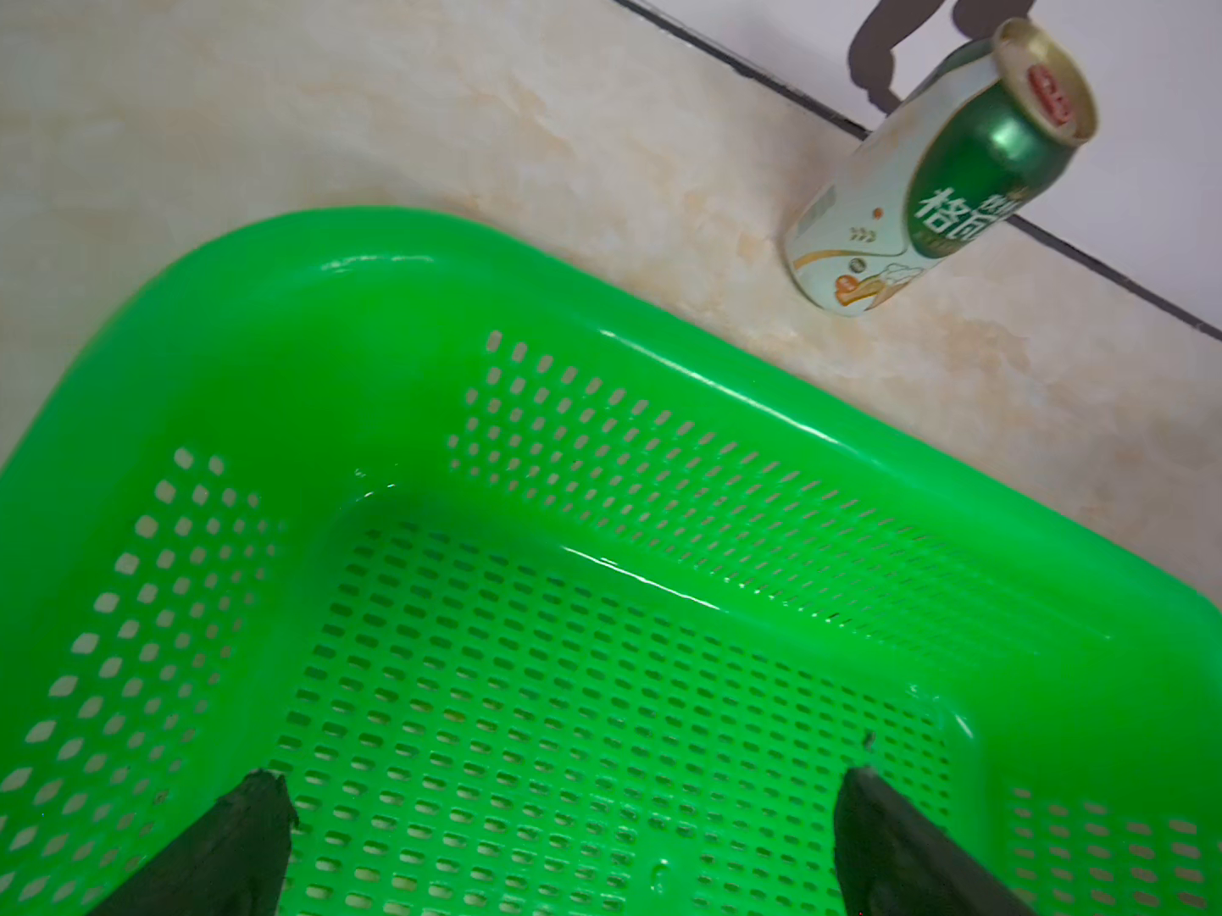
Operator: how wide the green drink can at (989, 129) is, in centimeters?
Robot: approx. 6.1 cm
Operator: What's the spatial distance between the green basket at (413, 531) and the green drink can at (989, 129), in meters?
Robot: approx. 0.258 m
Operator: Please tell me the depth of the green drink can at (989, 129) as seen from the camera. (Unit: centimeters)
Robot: approx. 21.5 cm
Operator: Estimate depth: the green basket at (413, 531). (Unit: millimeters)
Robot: approx. 204 mm
